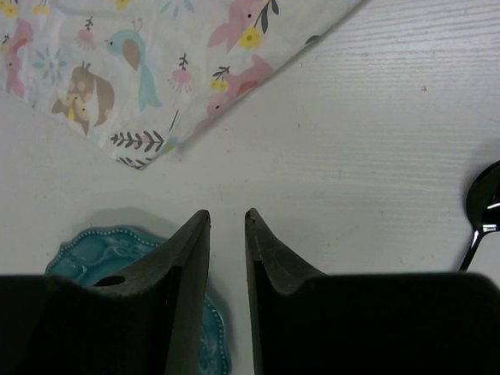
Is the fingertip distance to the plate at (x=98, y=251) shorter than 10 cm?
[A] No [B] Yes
A

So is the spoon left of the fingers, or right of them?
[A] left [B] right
B

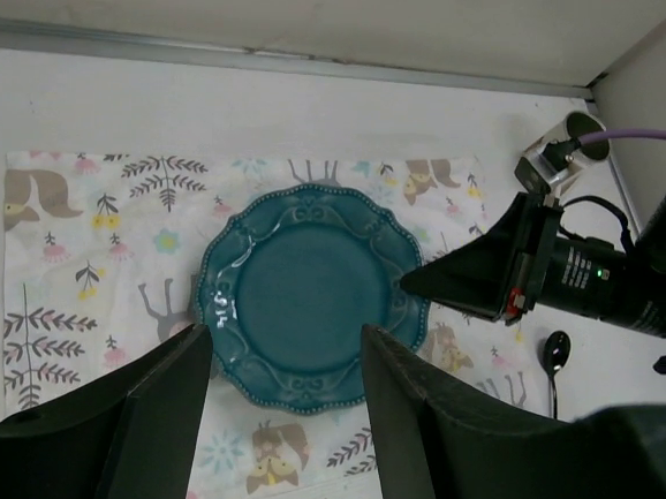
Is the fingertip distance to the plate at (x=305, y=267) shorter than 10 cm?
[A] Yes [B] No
B

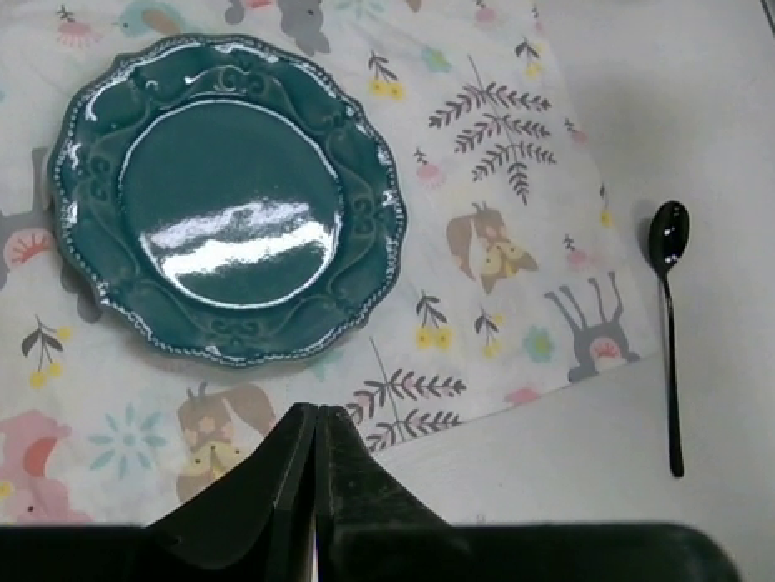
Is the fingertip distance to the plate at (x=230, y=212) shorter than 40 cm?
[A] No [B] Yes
B

